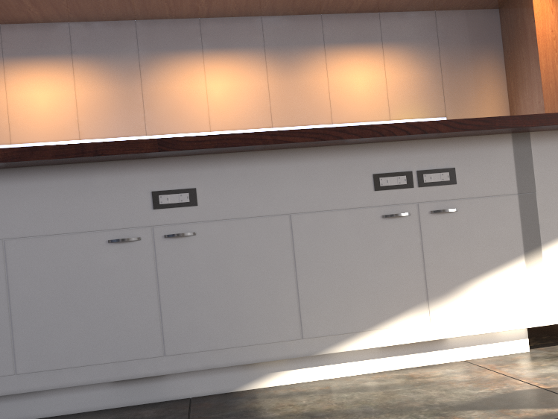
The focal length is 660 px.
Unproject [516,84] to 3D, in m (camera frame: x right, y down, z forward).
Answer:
(1.96, -1.03, 5.38)

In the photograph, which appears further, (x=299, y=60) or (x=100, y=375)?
(x=299, y=60)

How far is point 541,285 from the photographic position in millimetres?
2640

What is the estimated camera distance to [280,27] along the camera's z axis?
5.36 meters

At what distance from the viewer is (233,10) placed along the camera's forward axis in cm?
519

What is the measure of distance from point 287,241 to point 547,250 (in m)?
1.09

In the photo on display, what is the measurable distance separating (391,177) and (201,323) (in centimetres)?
93

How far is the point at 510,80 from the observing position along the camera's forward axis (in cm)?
548

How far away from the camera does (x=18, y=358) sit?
2394 millimetres

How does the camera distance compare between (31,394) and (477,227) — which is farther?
(477,227)

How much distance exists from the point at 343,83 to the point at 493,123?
293 cm

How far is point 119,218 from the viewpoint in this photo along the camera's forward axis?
8.13ft

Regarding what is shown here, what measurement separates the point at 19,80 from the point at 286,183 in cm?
331

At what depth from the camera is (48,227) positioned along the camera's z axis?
2.45 m

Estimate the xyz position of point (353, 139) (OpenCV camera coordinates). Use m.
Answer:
(0.28, -0.26, 2.48)

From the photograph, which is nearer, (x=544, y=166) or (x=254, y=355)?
(x=254, y=355)

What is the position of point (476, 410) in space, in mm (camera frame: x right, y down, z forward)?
(564, 573, 1826)

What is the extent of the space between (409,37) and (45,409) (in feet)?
13.8

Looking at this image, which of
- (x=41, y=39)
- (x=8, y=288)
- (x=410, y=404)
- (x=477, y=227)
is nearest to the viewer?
(x=410, y=404)

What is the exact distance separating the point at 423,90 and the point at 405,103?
0.19 meters

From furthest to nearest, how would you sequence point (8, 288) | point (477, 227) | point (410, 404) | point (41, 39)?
1. point (41, 39)
2. point (477, 227)
3. point (8, 288)
4. point (410, 404)

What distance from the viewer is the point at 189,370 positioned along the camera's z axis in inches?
96.8

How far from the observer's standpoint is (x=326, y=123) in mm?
5340
